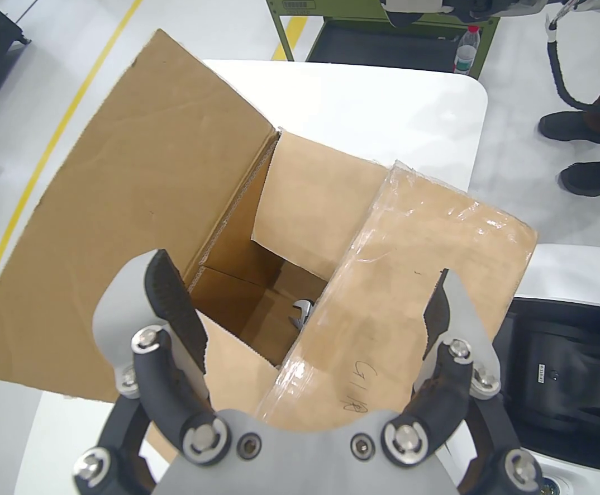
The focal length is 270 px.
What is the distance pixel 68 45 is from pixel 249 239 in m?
3.08

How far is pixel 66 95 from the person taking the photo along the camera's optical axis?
1.88 m

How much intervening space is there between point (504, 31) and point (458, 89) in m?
1.17

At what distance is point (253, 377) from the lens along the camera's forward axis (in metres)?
0.21

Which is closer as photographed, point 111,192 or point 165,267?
point 165,267

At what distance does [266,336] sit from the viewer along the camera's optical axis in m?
0.38

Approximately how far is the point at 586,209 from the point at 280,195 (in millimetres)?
1116

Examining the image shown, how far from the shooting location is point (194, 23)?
68.03 inches

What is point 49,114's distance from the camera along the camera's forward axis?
1.87m

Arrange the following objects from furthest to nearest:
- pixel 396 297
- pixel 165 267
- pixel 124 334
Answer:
pixel 396 297 → pixel 165 267 → pixel 124 334

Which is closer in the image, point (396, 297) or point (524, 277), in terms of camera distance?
point (396, 297)

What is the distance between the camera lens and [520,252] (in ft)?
0.58

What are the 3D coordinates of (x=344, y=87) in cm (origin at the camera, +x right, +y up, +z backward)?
(7.7, 27.8, -46.5)

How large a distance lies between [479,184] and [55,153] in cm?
240.4

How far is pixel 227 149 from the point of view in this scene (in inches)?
9.99

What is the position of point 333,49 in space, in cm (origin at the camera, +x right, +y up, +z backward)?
(14.1, 84.7, -113.9)

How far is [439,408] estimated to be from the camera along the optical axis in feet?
0.22

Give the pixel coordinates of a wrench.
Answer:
[305, 312]
